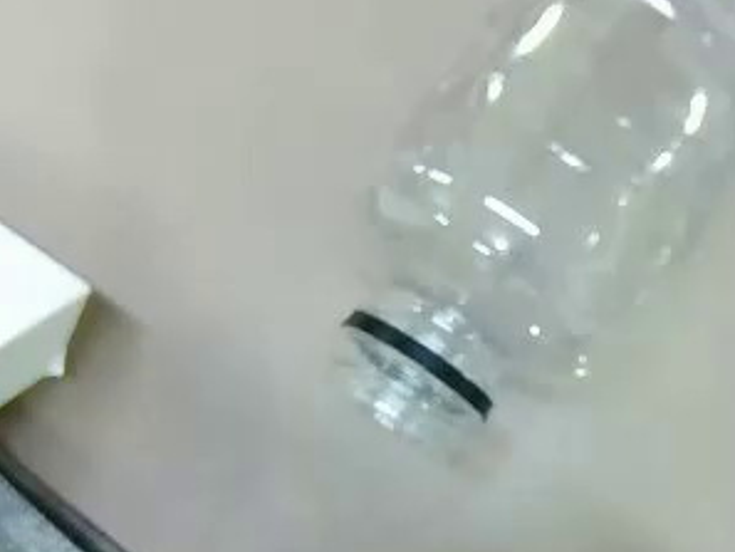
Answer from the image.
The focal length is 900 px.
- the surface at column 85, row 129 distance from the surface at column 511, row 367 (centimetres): 15.0
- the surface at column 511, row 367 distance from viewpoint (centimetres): 25.0
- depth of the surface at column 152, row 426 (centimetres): 25.1
